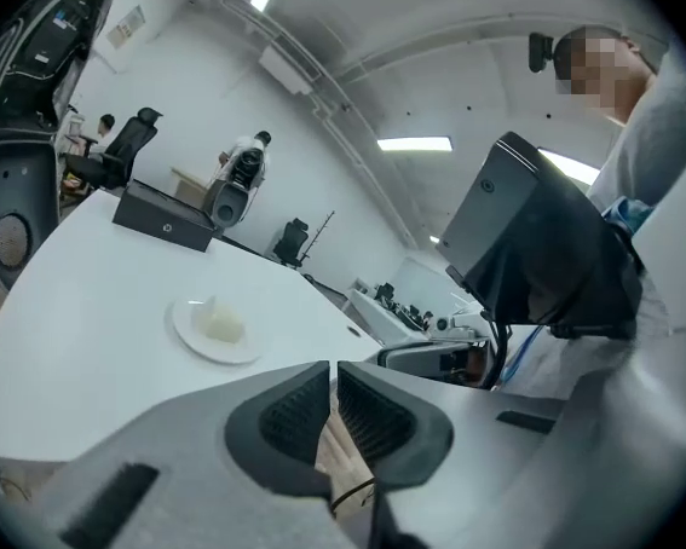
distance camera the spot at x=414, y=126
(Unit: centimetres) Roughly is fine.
212 centimetres
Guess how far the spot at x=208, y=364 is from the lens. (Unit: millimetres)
168 millimetres
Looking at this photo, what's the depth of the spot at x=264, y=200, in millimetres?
2539 millimetres
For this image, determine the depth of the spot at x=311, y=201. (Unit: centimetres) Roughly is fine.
298 centimetres
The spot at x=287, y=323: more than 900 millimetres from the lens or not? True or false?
false
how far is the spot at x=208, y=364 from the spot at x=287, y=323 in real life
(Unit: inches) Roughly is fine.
9 inches
